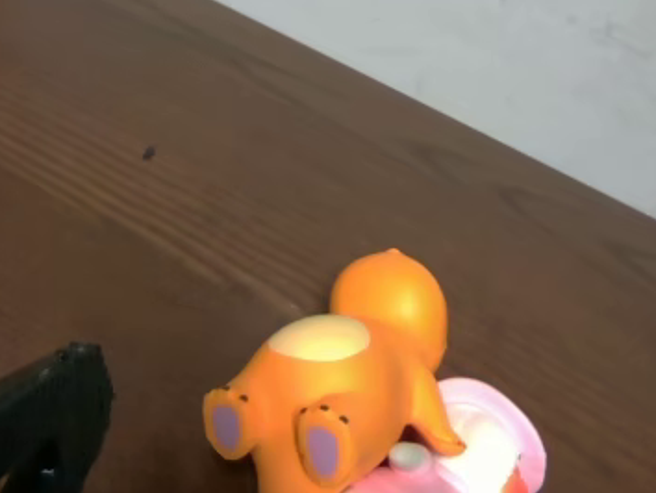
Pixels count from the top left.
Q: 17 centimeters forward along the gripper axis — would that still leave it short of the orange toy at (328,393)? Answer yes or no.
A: No
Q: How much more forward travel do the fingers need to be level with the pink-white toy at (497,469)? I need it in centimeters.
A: 8.9 centimeters
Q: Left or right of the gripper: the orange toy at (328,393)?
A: Left
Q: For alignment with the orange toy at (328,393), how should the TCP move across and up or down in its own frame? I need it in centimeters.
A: Left: 1.9 centimeters, then down: 9.4 centimeters
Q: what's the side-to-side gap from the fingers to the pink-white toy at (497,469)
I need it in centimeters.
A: Right: 4.5 centimeters
